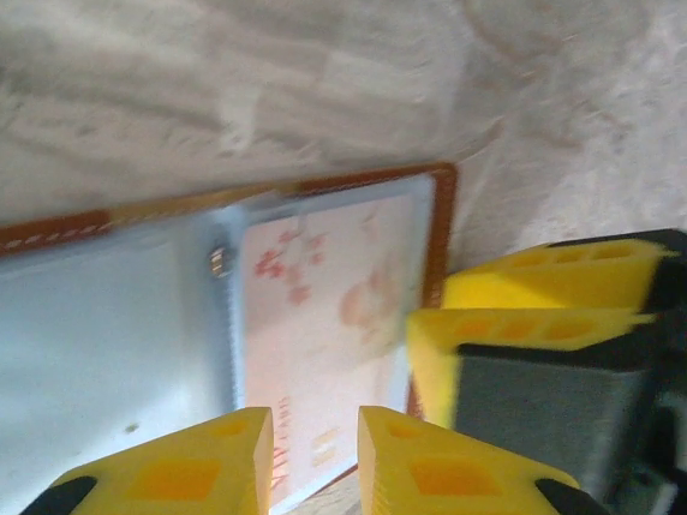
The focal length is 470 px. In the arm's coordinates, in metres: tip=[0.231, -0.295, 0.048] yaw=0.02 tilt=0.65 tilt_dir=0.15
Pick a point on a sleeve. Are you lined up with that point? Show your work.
Sleeve: pixel (328, 291)
Where the gripper would land, going straight down: (242, 364)
Gap right in the image ≈ 0.025 m
Gap up in the image ≈ 0.012 m
Image right, in the arm's axes = (cos(yaw), sin(yaw)) = (cos(0.02), sin(0.02)) = (1.000, 0.020)
Image up, in the arm's axes = (-sin(yaw), cos(yaw)) = (-0.020, 1.000)
Move = gap right * image right + gap up * image up = 0.025 * (1.000, 0.020) + 0.012 * (-0.020, 1.000) = (0.025, 0.013) m
Goal = tip + move = (0.231, -0.295) + (0.025, 0.013) = (0.256, -0.282) m
Distance to move = sqrt(0.025^2 + 0.013^2) = 0.028 m
Lined up (within 0.02 m)? 0.028 >= 0.02, so no
